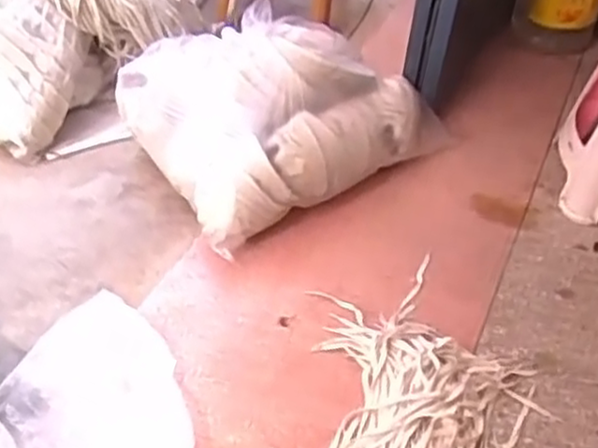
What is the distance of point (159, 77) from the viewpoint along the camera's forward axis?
1.396 meters

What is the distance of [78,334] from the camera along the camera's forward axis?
3.338 feet

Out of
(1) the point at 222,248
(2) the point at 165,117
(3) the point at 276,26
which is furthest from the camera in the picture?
(3) the point at 276,26

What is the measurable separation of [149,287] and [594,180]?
2.674 feet

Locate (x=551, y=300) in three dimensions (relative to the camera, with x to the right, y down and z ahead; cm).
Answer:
(41.6, 12.7, 122.4)

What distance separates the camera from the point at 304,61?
1352 mm

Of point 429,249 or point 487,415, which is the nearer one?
point 487,415

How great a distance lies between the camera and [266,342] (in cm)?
111.6

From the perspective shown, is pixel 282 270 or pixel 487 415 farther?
pixel 282 270

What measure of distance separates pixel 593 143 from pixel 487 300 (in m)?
0.355

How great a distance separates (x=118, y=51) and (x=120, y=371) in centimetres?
85.8

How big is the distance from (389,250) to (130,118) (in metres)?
0.542

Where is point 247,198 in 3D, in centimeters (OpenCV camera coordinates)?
(-8.6, -4.2, 121.2)

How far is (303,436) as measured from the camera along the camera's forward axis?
98.0 cm

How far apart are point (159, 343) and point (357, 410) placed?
0.301m

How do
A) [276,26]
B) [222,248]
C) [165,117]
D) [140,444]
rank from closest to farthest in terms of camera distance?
1. [140,444]
2. [222,248]
3. [165,117]
4. [276,26]

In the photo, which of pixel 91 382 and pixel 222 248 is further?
pixel 222 248

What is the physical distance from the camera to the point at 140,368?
3.290ft

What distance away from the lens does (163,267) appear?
49.18 inches

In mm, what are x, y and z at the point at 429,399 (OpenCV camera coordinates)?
(177, 240, 1004)

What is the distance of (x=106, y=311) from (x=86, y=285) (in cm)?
14.2

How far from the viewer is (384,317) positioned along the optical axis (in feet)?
3.832

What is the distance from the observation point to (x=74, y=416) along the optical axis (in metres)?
0.932
